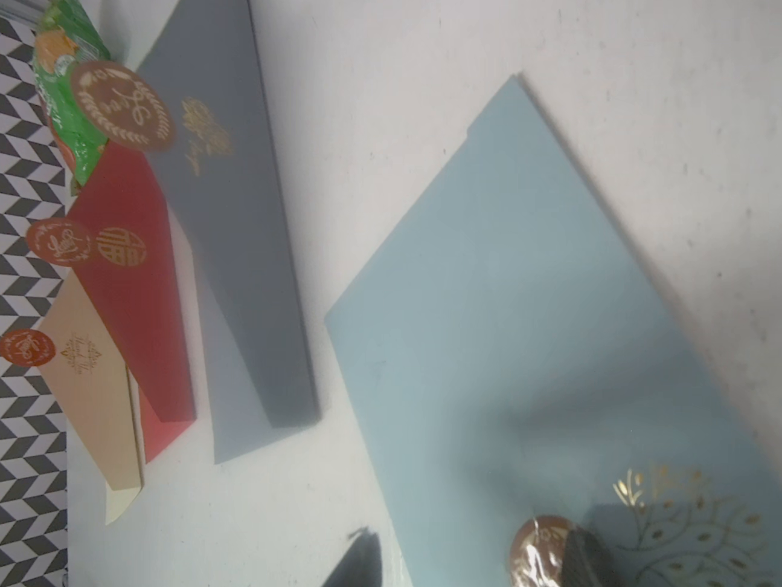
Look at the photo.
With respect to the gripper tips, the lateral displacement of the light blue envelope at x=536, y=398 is 0.02 meters to the right.
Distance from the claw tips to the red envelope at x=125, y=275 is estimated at 0.26 meters.
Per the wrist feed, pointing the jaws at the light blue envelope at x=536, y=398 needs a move up.
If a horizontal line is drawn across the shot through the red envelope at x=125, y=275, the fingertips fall below it.
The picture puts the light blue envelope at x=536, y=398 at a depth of 0.10 meters.
